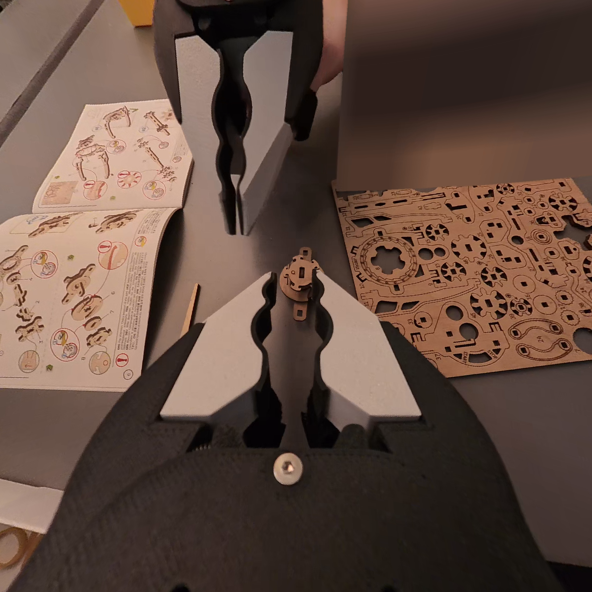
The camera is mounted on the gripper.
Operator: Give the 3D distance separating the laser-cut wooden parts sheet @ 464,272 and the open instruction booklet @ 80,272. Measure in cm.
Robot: About 27.4 centimeters.
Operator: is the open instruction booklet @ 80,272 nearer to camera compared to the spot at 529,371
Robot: No.
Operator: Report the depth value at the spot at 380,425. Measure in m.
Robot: About 0.062 meters.
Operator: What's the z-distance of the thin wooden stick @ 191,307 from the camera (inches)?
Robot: About 6.9 inches.
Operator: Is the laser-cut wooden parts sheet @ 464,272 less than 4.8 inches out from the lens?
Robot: No.
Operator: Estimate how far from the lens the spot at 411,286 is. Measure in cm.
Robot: About 17.1 centimeters.
